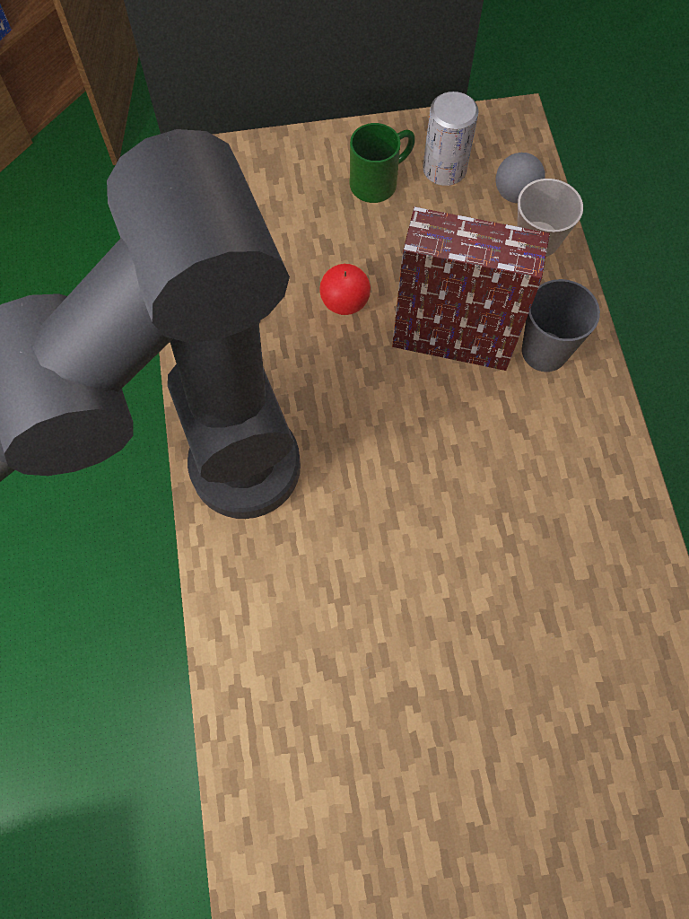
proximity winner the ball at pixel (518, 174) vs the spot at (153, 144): the spot at (153, 144)
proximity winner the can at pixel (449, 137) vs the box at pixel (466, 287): the box
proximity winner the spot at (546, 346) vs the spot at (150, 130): the spot at (546, 346)
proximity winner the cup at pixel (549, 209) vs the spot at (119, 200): the spot at (119, 200)
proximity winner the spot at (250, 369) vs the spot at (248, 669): the spot at (250, 369)
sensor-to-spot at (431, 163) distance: 121 centimeters
